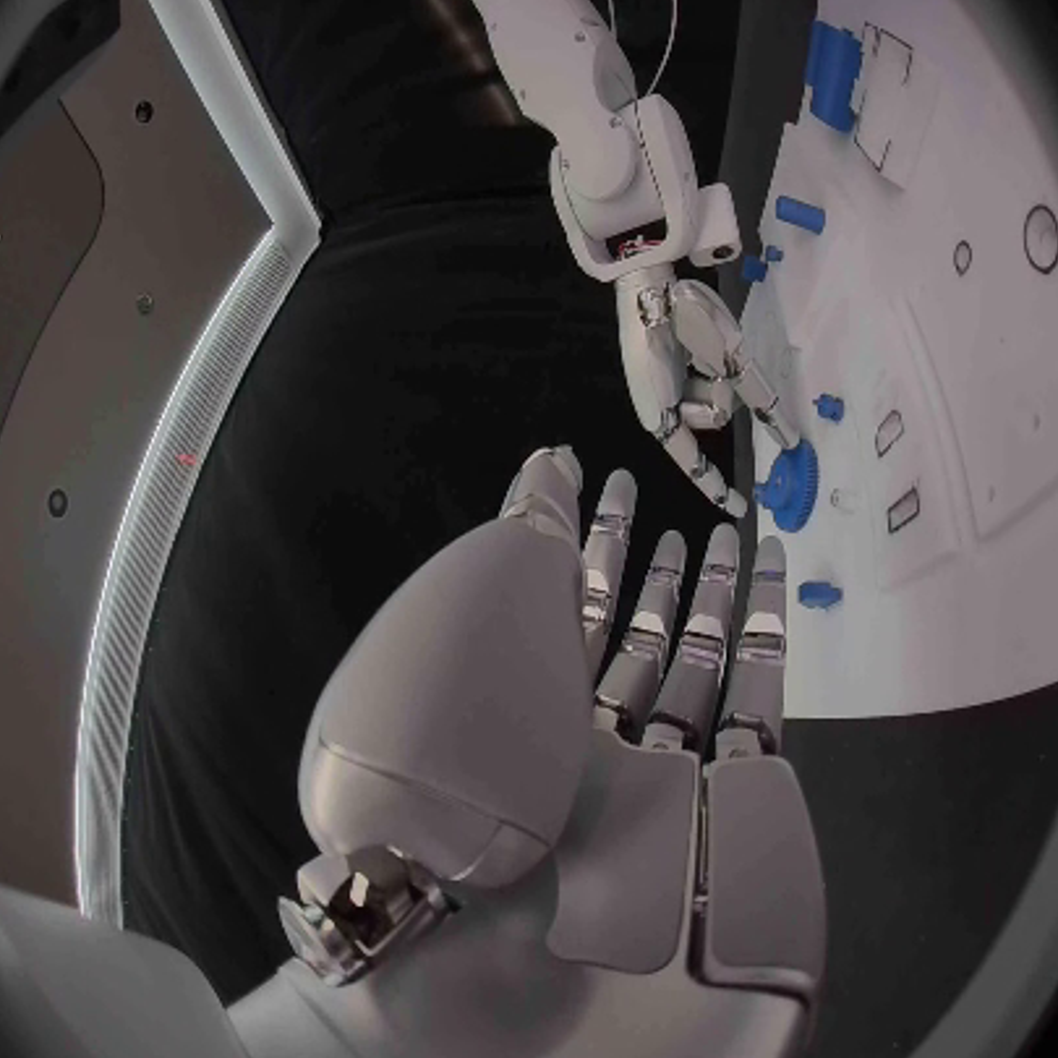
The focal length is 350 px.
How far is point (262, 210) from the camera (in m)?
1.08
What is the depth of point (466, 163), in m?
1.02
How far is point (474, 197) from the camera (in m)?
1.03
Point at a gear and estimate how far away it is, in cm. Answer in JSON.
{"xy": [795, 489], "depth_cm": 22.1}
